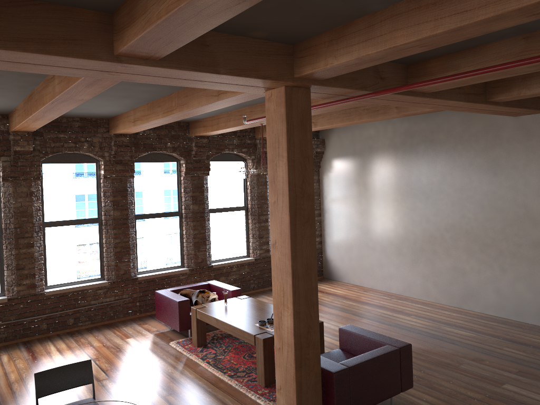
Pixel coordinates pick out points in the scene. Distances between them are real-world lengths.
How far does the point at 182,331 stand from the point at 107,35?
16.0 feet

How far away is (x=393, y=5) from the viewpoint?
299 centimetres

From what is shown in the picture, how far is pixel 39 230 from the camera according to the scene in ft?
23.6

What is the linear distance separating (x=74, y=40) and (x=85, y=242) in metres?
5.56

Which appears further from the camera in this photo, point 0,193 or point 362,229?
point 362,229

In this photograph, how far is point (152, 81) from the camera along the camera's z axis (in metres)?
3.57

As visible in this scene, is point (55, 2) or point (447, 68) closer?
point (55, 2)

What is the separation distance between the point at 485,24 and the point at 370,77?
179 centimetres

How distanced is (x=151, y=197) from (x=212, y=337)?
2882 mm

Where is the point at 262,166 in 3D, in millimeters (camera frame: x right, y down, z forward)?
(-101, -200, 6660)

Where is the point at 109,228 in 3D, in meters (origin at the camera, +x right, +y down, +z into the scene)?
(-2.68, 0.80, 7.81)

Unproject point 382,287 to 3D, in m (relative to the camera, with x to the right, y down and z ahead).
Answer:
(2.21, 2.09, 9.19)

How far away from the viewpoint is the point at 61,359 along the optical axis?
621 centimetres

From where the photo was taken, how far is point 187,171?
8617 mm

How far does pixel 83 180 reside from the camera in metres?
7.73

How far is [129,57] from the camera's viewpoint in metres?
3.03

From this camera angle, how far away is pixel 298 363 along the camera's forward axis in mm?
3965

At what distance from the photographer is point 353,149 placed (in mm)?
9693

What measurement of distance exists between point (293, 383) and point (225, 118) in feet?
15.1

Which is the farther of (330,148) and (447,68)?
(330,148)

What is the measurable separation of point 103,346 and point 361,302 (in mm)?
4373

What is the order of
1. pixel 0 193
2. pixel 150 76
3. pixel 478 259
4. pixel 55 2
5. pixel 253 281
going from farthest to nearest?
1. pixel 253 281
2. pixel 478 259
3. pixel 0 193
4. pixel 150 76
5. pixel 55 2

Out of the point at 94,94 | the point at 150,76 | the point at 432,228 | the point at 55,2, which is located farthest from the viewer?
the point at 432,228
